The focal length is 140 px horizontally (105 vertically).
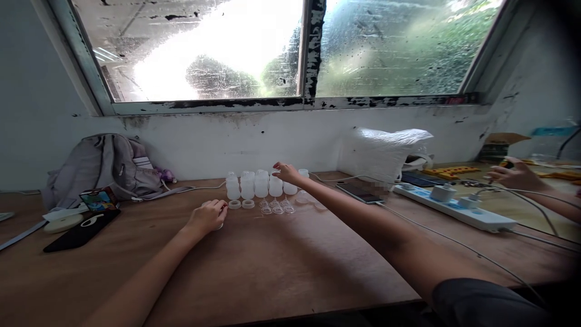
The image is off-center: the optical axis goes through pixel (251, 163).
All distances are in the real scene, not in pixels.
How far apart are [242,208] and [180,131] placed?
519 millimetres

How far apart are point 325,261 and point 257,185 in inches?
12.33

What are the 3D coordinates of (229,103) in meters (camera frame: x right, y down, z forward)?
(-0.098, -0.361, 0.652)

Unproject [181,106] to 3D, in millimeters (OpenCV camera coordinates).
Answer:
(-312, -344, 645)

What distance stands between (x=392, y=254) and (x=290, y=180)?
241 mm

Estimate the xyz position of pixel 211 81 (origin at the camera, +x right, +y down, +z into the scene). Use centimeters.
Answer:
(-17.2, -47.4, 62.7)

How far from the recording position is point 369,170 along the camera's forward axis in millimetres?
609

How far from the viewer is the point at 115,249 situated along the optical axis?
0.335m

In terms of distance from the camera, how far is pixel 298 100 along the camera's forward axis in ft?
2.211

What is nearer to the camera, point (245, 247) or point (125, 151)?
point (245, 247)

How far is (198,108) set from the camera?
65.6 centimetres

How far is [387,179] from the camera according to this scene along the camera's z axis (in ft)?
1.784

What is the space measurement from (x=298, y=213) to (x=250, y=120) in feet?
1.727

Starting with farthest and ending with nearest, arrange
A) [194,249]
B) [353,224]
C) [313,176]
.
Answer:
[313,176] → [194,249] → [353,224]

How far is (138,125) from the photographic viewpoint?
0.630 m

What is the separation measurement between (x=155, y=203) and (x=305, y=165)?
72.3 cm

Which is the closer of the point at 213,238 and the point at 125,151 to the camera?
the point at 213,238

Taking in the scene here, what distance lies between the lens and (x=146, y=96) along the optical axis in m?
3.099

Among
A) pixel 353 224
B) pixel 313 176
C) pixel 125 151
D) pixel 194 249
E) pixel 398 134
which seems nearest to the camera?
pixel 353 224

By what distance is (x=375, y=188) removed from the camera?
0.509 meters

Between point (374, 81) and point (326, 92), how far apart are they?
0.833 ft

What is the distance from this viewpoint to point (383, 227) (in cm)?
21.3
